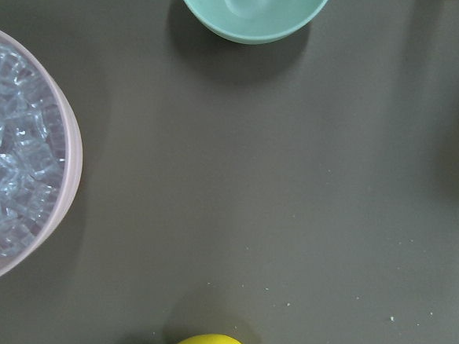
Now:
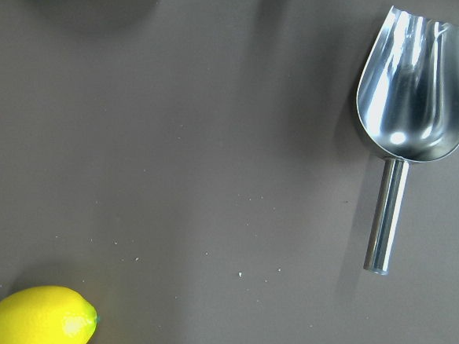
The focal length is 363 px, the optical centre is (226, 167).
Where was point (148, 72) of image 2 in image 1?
[296, 120]
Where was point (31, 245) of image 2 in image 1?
[183, 292]
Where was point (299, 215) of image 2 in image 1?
[450, 258]
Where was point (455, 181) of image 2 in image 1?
out of view
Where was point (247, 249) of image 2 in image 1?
[398, 293]
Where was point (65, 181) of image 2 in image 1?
[216, 227]
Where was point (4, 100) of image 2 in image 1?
[156, 151]
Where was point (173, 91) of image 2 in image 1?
[320, 137]
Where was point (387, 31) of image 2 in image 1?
out of view
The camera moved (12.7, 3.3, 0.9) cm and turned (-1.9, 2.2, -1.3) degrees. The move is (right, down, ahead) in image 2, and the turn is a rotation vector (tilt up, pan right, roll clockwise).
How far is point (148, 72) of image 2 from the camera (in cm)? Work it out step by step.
Same point in image 1: (296, 120)
Lens distortion: small
Corrected for the turn = (296, 120) rotated by (1.9, -2.2, 1.3) degrees = (283, 110)
Disparity in x = 283 − 148 = 135 px
Pixels from centre = 283 − 226 = 57 px
Depth = (focal length × move right − pixels from centre × move ahead) / disparity = (363 × 12.7 − 57 × 0.9) / 135 = (4610.1 − 51.3) / 135 = 4558.8 / 135 = 33.8 cm
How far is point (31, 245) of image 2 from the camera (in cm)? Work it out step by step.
Same point in image 1: (183, 292)
Lens distortion: small
Corrected for the turn = (183, 292) rotated by (1.9, -2.2, 1.3) degrees = (167, 278)
Disparity in x = 167 − 31 = 136 px
Pixels from centre = 167 − 226 = -59 px
Depth = (focal length × move right − pixels from centre × move ahead) / disparity = (363 × 12.7 − (-59) × 0.9) / 136 = (4610.1 − (-53.1)) / 136 = 4663.2 / 136 = 34.3 cm
